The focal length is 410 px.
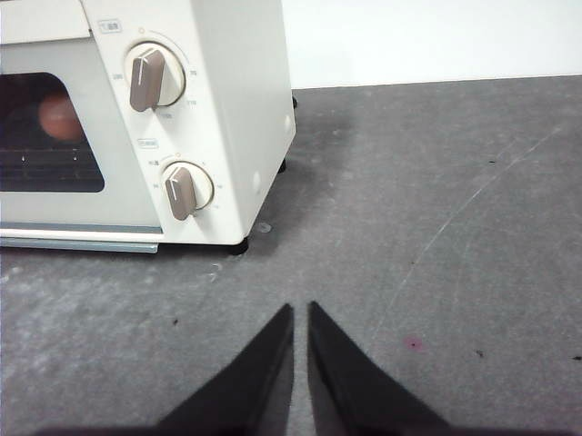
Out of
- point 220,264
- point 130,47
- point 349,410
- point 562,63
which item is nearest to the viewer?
point 349,410

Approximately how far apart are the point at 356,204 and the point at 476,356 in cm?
17.8

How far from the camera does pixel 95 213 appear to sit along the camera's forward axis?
12.47 inches

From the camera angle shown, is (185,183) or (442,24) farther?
(442,24)

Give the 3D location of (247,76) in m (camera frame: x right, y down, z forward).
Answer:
(-0.037, -0.102, 0.299)

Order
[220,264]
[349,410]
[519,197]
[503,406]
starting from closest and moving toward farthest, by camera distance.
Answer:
1. [349,410]
2. [503,406]
3. [220,264]
4. [519,197]

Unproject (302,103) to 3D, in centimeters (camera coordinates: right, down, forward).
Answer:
(0.6, -17.6, 63.5)

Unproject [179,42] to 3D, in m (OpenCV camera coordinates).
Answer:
(-0.065, -0.096, 0.226)

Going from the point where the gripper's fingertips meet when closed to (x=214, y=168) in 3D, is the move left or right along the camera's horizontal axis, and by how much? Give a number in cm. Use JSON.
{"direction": "left", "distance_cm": 5.6}

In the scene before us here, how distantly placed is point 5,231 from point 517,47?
0.677 m

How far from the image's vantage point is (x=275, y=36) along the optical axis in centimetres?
36.8

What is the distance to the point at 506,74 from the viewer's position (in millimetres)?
628

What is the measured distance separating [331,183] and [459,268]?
0.537 ft

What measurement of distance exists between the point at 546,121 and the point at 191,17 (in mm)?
447

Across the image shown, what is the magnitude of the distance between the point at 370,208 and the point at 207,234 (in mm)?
153

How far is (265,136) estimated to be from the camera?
346 millimetres

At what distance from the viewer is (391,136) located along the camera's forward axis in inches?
19.70

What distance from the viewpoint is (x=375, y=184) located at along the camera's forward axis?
410mm

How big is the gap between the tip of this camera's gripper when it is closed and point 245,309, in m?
0.170

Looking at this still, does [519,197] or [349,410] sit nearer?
[349,410]

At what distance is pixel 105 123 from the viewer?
10.54 inches

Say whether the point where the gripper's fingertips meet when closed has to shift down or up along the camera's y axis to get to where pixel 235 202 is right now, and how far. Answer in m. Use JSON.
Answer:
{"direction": "up", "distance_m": 0.040}

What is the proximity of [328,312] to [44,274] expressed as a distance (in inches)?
9.39

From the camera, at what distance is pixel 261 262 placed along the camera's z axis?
0.325 metres

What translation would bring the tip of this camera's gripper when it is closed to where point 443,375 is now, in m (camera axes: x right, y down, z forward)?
(0.080, 0.059, 0.106)

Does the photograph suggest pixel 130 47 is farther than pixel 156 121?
No

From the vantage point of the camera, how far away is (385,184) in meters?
0.408
